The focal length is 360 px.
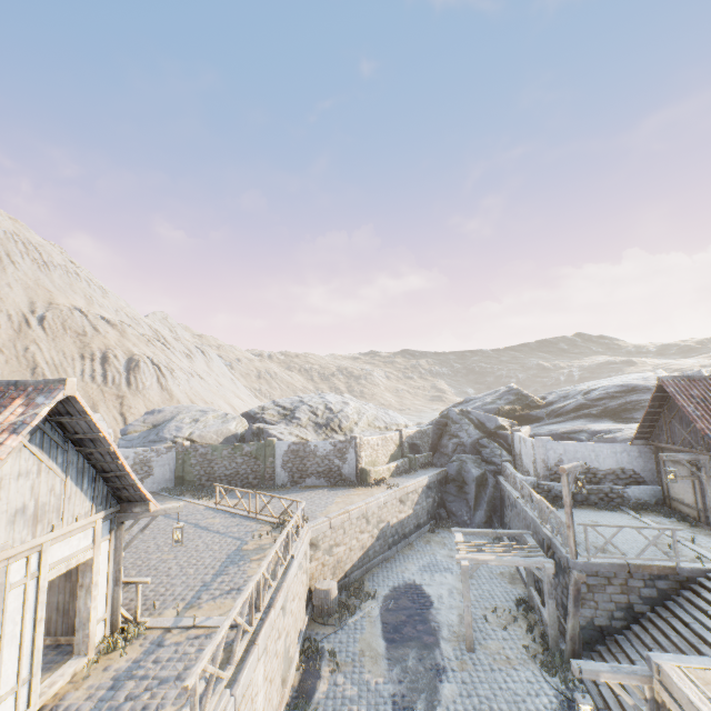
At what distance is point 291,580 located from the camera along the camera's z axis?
11.7m

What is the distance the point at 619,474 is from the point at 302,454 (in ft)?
59.4

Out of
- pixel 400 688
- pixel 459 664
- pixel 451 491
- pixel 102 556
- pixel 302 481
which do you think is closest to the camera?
pixel 102 556

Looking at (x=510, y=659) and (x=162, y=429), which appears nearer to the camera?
(x=510, y=659)

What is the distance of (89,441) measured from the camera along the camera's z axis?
748 centimetres

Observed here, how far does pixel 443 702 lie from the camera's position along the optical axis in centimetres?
1034

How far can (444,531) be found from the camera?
2384cm

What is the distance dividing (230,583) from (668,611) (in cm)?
1352

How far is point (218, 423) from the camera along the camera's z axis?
2886 cm

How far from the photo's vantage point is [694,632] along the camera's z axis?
981 cm

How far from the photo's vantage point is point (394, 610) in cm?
1502

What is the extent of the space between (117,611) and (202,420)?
2149 centimetres

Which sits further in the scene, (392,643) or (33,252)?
(33,252)

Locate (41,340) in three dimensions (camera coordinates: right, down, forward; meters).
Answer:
(-42.95, -2.05, 48.66)

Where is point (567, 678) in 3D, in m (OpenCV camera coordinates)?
(6.49, 9.90, 10.91)

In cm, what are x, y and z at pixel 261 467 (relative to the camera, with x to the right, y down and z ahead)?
(-646, 768, 2447)

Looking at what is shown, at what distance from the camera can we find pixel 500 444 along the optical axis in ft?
90.1

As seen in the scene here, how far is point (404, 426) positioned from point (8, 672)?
33.3m

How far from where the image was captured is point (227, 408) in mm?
60875

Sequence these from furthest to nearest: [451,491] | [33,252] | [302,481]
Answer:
[33,252] → [451,491] → [302,481]

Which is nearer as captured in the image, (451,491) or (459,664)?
(459,664)

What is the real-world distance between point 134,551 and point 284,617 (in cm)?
707

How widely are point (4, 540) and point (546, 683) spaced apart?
47.6 ft
